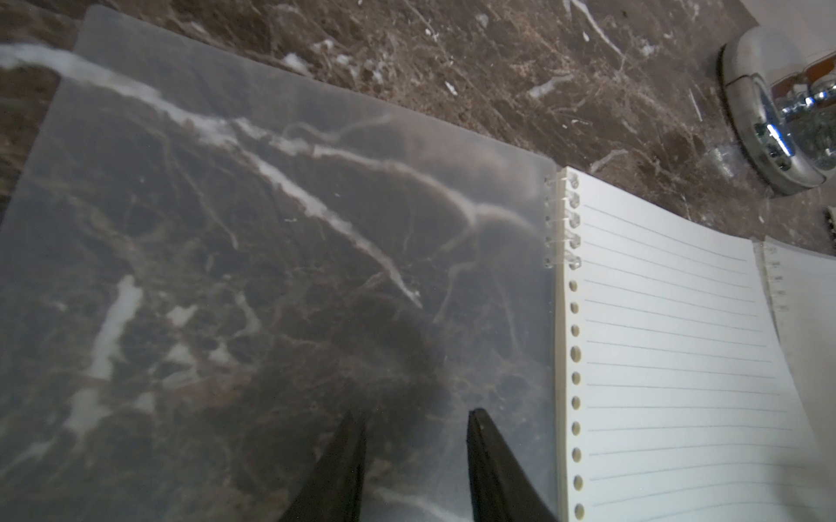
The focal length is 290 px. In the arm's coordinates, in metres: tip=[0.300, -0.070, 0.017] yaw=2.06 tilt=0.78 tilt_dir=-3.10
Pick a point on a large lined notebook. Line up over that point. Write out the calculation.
Large lined notebook: at (686, 439)
Going straight down, the gripper lands at: (403, 417)
Offset right in the image ~ 0.160 m
Offset up in the image ~ -0.026 m
Image right, in the arm's axes = (cos(yaw), sin(yaw)) = (cos(2.06), sin(2.06)) = (-0.470, 0.883)
Image up, in the arm's axes = (-sin(yaw), cos(yaw)) = (-0.883, -0.470)
Move = offset right * image right + offset up * image up = 0.160 * (-0.470, 0.883) + (-0.026) * (-0.883, -0.470) = (-0.052, 0.154) m
New position = tip + move = (0.300, -0.070) + (-0.052, 0.154) = (0.248, 0.084) m
Distance to move = sqrt((-0.052)**2 + 0.154**2) = 0.163 m
Lined up to begin with (within 0.02 m)? 0.163 >= 0.02, so no
